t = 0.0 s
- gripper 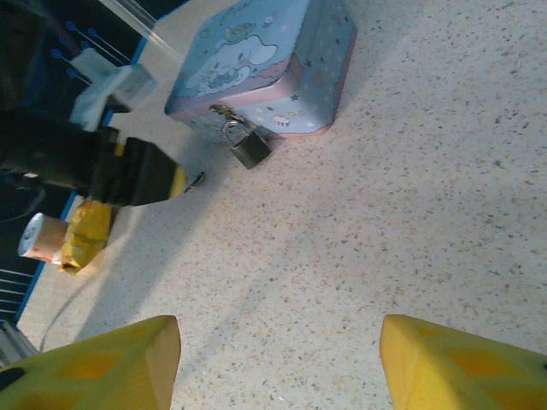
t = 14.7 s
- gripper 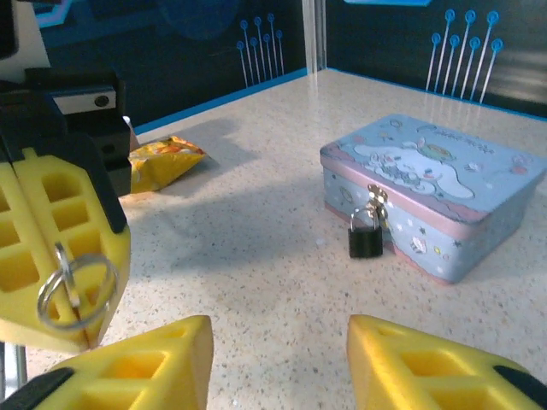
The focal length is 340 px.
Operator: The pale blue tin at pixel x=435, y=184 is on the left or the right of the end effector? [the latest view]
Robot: right
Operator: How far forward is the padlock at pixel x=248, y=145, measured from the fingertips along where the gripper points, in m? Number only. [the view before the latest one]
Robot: 0.254
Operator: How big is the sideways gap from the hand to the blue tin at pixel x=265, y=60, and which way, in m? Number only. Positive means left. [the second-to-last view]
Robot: +0.010
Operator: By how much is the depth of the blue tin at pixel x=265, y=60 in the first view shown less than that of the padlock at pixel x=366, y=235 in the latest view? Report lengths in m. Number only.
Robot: 0.043
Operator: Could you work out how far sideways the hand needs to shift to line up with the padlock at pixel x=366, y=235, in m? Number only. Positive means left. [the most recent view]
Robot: -0.084
